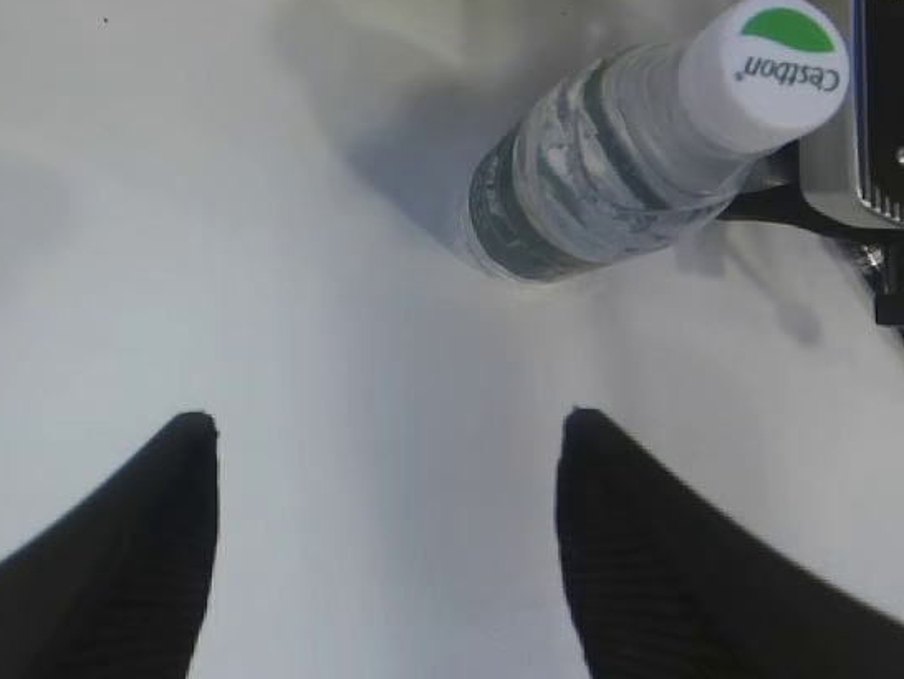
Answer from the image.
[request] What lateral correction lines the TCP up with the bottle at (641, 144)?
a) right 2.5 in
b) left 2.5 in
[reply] a
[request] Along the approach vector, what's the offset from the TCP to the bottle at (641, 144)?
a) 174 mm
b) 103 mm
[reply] b
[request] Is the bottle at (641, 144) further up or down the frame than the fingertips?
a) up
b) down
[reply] a
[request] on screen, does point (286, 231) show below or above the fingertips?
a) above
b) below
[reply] a
